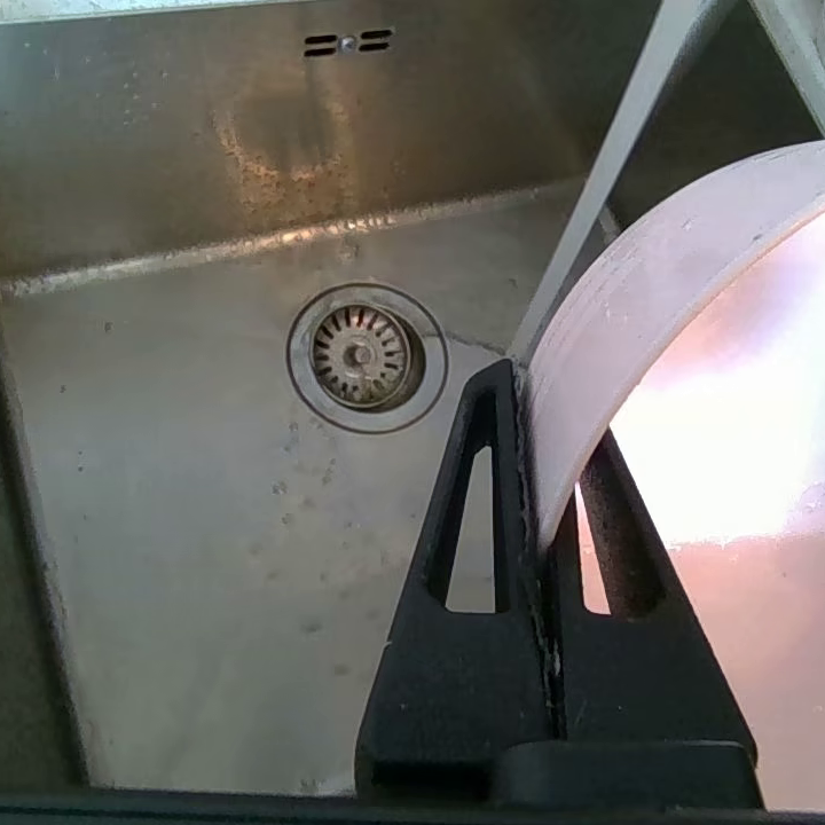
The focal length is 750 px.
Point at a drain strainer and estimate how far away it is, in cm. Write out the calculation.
Location: (366, 342)
Opposite edges: (288, 358), (446, 358)
Size in the image = 446 − 288 = 158 px
Actual size ≈ 11.5 cm
Distance from the camera = focal length × actual size ÷ size in the image = 750 × 11.5 ÷ 158 = 54.6 cm
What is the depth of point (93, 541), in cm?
46.2
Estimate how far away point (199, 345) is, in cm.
51.5
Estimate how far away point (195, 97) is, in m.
0.405
